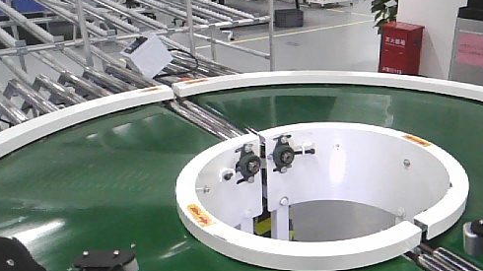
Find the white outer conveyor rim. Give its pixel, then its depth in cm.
(2, 140), 124.1 cm
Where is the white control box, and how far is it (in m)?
(148, 56), 2.023 m
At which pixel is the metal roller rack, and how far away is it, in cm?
(82, 23), 226.3 cm
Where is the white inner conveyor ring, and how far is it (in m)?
(307, 196), 1.402 m
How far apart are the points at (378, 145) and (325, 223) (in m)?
1.187
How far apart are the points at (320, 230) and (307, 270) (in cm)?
151.8
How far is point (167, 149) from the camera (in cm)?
128.2
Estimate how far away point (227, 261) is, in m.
0.849
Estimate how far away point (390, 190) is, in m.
1.322
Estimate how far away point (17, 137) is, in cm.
125.9
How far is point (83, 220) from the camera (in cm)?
98.2
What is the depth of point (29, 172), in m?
1.151
